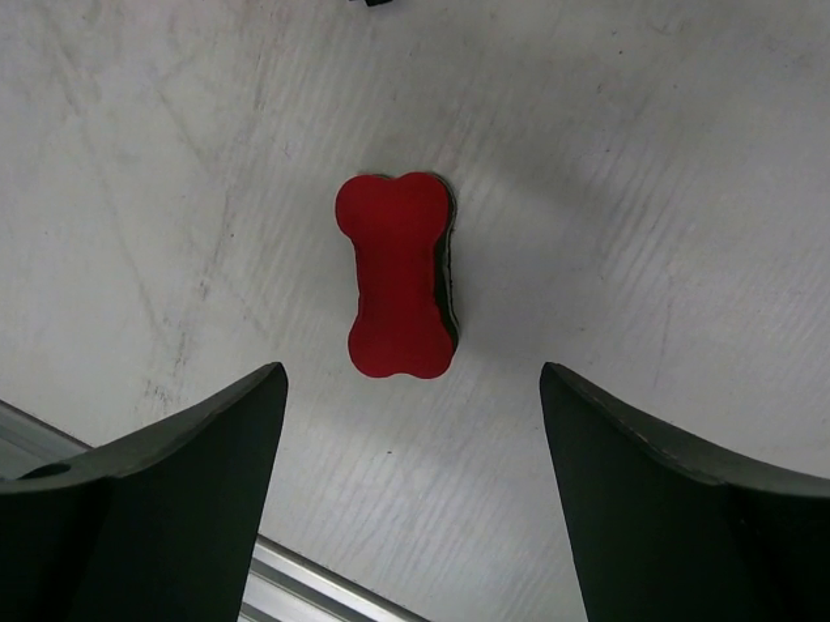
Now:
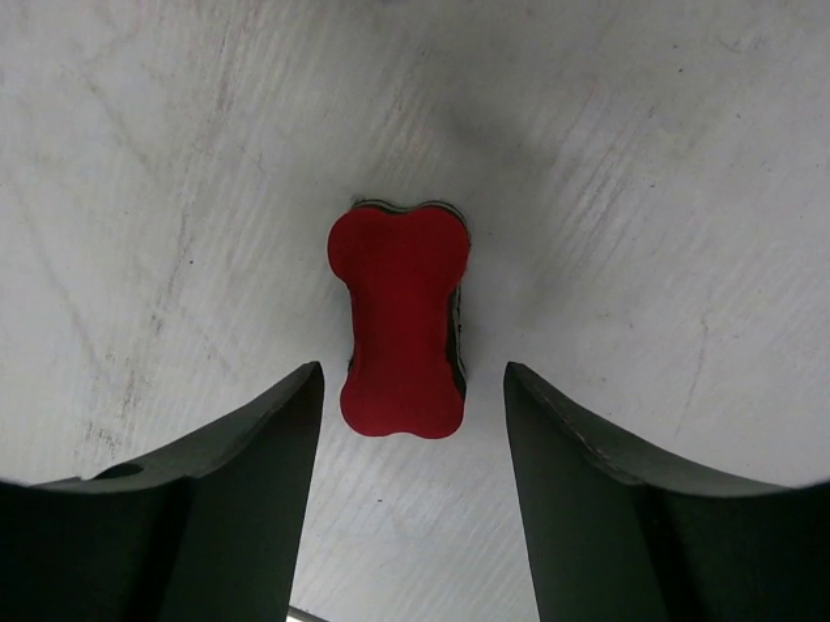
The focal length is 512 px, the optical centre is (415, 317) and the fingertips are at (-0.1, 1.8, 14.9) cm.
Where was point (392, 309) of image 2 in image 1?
[388, 259]
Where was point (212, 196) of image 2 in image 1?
[249, 179]
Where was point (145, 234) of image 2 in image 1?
[197, 214]
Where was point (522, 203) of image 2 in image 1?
[497, 172]
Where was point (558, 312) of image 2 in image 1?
[536, 268]
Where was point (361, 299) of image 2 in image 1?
[363, 252]
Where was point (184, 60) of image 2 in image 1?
[230, 73]
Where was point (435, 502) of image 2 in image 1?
[439, 453]
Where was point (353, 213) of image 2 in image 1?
[355, 179]
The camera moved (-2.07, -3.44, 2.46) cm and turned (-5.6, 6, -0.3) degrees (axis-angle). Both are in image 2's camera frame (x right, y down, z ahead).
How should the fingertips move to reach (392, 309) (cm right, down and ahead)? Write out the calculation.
In image 1: (388, 259)
Lens distortion: small
Without the rotation = (388, 259) rotated by (5.6, -6, 0.3) degrees = (333, 206)
Parallax in y = 206 - 309 = -103 px
Pixels from centre = 206 - 317 = -111 px
Depth = (focal length × move down - pixels from centre × move ahead) / parallax = (512 × (-3.44) - (-111) × 2.46) / (-103) = (-1761.28 - (-273.06)) / (-103) = -1488.22 / (-103) = 14.4 cm
Right of the camera = (x - centre x) × depth / focal length = (392 - 415) × 14.4 / 512 = -0.6 cm
Down from the camera = (y - centre y) × depth / focal length = (309 - 317) × 14.4 / 512 = -0.2 cm
Offset = (right, down, depth) - fingertips = (-0.6, -0.2, 14.4) - (-0.1, 1.8, 14.9) = (-0.5, -2.0, -0.5) cm
Between the fingers? maybe
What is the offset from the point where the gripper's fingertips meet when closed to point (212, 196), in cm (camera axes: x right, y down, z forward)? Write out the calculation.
In image 1: (249, 179)
Lens distortion: small
Without the rotation = (249, 179) rotated by (5.6, -6, 0.3) degrees = (182, 115)
Parallax in y = 115 - 196 = -81 px
Pixels from centre = 115 - 317 = -202 px
Depth = (focal length × move down - pixels from centre × move ahead) / parallax = (512 × (-3.44) - (-202) × 2.46) / (-81) = (-1761.28 - (-496.92)) / (-81) = -1264.36 / (-81) = 15.6 cm
Right of the camera = (x - centre x) × depth / focal length = (212 - 415) × 15.6 / 512 = -6.2 cm
Down from the camera = (y - centre y) × depth / focal length = (196 - 317) × 15.6 / 512 = -3.7 cm
Offset = (right, down, depth) - fingertips = (-6.2, -3.7, 15.6) - (-0.1, 1.8, 14.9) = (-6.1, -5.5, 0.7) cm
Between the fingers? no
